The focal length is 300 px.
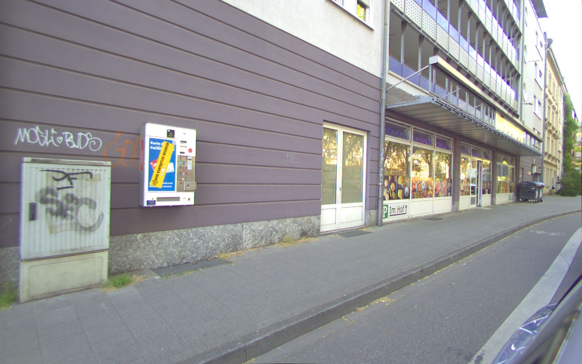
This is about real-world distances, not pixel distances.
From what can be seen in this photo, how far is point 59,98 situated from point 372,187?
266 inches

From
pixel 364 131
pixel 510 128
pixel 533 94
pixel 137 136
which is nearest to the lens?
pixel 137 136

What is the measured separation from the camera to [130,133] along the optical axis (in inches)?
153

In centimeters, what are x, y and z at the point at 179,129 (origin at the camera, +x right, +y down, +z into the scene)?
(-146, -64, 407)

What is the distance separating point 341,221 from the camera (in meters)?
7.27

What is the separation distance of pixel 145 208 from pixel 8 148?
1.51m

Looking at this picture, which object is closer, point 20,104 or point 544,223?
point 20,104

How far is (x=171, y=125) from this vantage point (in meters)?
3.98

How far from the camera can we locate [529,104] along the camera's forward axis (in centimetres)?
2319

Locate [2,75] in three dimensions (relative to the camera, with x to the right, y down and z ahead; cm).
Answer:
(-289, -101, 306)

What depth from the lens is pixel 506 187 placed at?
18993mm

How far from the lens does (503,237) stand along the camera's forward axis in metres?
8.04

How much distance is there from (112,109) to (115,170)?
0.73 m

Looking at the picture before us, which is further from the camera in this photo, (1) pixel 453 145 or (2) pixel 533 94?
(2) pixel 533 94

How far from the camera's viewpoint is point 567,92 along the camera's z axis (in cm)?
4322

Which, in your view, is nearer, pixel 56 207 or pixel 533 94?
pixel 56 207

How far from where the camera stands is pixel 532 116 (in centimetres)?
2395

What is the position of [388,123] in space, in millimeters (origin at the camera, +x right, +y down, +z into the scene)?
(3237, -1714, 9636)

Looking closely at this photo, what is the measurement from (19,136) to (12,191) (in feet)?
1.81

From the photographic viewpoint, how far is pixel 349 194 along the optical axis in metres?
7.54

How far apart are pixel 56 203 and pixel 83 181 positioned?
0.31 metres

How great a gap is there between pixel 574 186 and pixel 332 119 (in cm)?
4140

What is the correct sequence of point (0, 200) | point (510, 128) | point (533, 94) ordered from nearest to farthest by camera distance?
point (0, 200) → point (510, 128) → point (533, 94)
